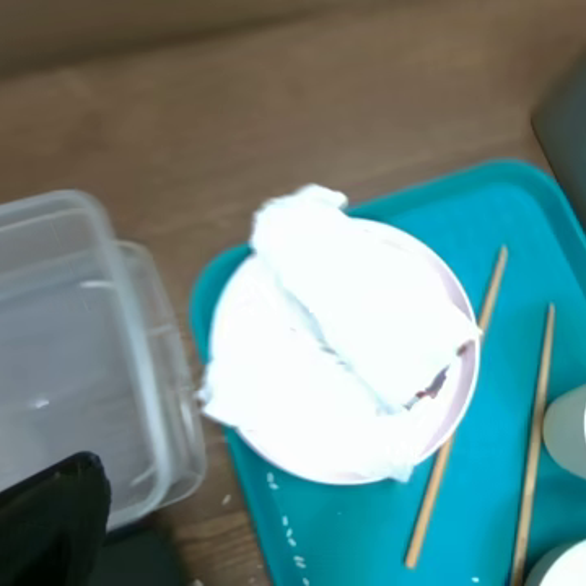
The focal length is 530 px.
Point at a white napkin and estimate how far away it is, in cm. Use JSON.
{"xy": [323, 376], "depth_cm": 37.8}
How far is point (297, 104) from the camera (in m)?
0.441
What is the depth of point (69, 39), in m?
0.415
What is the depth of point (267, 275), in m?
0.377
